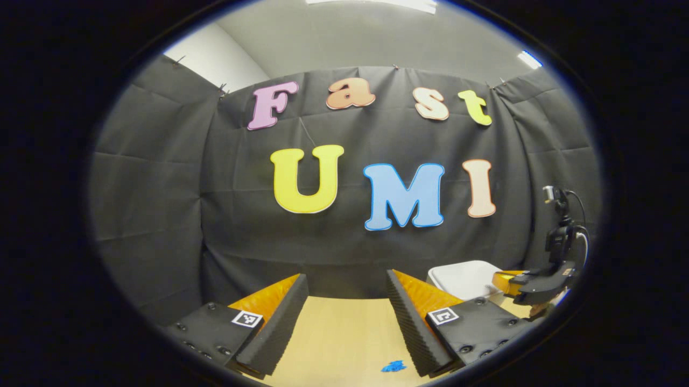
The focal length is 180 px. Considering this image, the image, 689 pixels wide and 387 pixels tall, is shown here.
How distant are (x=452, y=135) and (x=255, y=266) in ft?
4.523

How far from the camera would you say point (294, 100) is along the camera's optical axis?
0.829m

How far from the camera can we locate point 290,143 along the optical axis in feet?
2.676

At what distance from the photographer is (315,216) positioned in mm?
794

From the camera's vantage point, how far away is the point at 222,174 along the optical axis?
2.706 ft

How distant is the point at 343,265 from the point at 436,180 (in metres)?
0.665

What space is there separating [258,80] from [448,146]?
173.5cm

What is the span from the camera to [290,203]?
80.0 centimetres

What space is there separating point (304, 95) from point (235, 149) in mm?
539

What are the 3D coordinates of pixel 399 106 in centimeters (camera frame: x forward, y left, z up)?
(80.0, -31.1, 57.9)

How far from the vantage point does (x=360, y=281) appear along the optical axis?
0.772m

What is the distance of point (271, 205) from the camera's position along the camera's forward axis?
803 millimetres

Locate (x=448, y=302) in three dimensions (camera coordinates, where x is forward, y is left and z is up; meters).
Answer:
(0.073, -0.065, -0.073)

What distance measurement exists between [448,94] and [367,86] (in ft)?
1.815

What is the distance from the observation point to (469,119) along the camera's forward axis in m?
0.759

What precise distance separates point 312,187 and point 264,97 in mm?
763

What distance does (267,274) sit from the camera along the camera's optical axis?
79.2 centimetres

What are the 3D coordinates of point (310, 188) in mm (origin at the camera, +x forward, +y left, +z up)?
(803, 153, 47)
